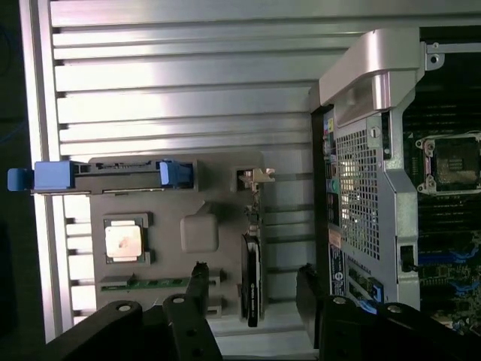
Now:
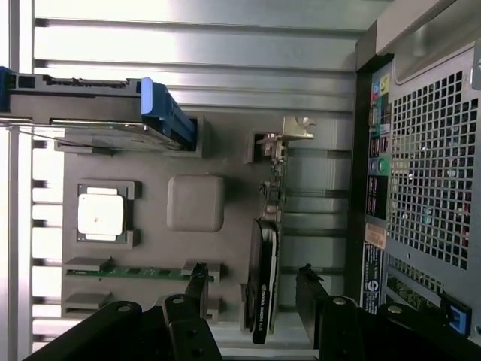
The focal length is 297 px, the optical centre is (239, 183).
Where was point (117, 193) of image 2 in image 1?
[135, 224]
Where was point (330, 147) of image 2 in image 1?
[297, 171]
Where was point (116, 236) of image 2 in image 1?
[137, 257]
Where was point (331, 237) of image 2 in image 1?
[303, 241]
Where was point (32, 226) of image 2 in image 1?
[68, 254]
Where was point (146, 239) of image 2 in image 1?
[160, 257]
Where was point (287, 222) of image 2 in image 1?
[269, 233]
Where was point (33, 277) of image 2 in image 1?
[72, 295]
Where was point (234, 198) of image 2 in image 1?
[225, 220]
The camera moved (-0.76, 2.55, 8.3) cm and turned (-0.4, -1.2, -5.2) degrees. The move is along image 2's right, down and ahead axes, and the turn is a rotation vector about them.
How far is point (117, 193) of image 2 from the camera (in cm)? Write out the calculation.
Same point in image 1: (135, 224)
Lens distortion: small
Corrected for the turn = (135, 224) rotated by (0.4, 1.2, 5.2) degrees = (139, 212)
Disparity in x = 139 − 117 = 22 px
Pixels from centre = 139 − 239 = -100 px
Depth = (focal length × move right − pixels from centre × move ahead) / disparity = (297 × (-0.76) − (-100) × 8.3) / 22 = (-225.72 − (-830)) / 22 = 604.28 / 22 = 27.5 cm
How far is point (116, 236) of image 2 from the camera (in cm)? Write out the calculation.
Same point in image 1: (137, 257)
Lens distortion: small
Corrected for the turn = (137, 257) rotated by (0.4, 1.2, 5.2) degrees = (138, 245)
Disparity in x = 138 − 116 = 22 px
Pixels from centre = 138 − 239 = -101 px
Depth = (focal length × move right − pixels from centre × move ahead) / disparity = (297 × (-0.76) − (-101) × 8.3) / 22 = (-225.72 − (-838.3)) / 22 = 612.58 / 22 = 27.8 cm
